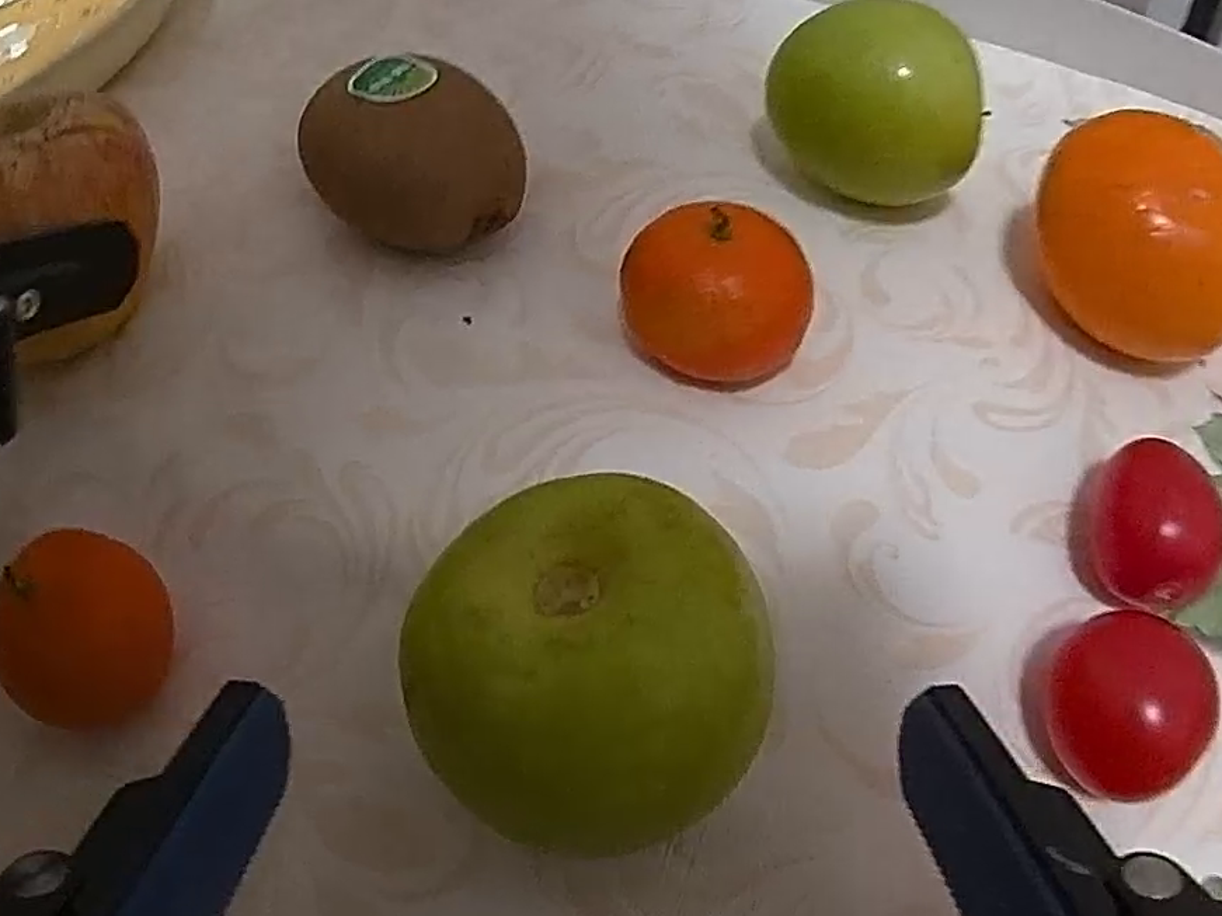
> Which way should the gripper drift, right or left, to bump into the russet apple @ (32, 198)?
Left.
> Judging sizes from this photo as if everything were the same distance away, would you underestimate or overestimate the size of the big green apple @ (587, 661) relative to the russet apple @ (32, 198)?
Overestimate.
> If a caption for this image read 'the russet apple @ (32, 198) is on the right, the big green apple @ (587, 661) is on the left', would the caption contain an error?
Yes.
